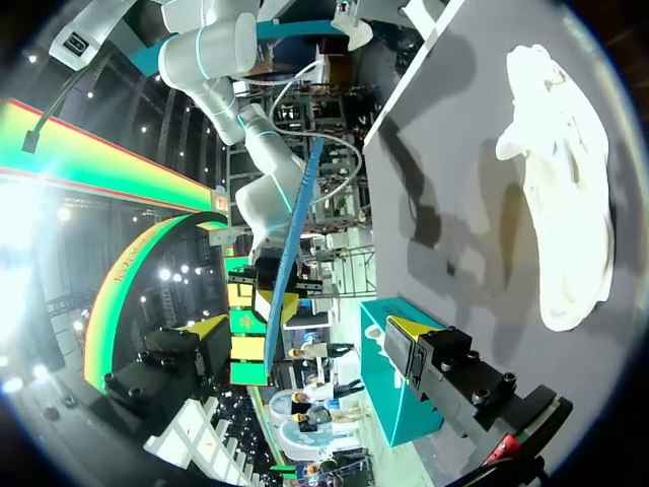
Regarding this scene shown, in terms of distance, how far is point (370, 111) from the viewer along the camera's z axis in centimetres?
230.3

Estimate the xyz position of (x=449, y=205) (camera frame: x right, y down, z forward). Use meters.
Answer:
(0.268, -0.076, 0.372)

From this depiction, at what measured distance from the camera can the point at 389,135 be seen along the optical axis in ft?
2.03

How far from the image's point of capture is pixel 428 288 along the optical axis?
1.581 feet

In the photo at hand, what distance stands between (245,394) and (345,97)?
7.83 metres

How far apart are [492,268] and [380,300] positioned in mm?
434

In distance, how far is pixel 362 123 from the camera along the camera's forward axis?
2.36 meters

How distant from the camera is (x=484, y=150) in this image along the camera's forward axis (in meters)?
0.24

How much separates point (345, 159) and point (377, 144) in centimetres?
189.6

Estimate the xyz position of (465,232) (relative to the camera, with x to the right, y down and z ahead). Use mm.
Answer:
(276, -19, 330)

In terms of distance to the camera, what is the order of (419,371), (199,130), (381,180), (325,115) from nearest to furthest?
(419,371) → (381,180) → (325,115) → (199,130)

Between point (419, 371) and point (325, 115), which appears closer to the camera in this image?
point (419, 371)

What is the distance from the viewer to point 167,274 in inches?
164.49

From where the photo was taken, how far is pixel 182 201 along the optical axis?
403.6cm

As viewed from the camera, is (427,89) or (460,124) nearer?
(460,124)

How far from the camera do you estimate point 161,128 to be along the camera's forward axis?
3583mm

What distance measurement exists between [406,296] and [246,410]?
7392 mm

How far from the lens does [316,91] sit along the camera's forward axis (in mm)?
2213

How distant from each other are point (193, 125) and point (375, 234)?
6289 millimetres

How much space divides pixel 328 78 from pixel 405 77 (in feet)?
10.32

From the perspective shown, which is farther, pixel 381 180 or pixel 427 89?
pixel 381 180

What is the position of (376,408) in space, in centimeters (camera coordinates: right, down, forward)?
(17.6, 49.2, 48.2)

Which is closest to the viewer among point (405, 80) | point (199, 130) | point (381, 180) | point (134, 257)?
point (405, 80)
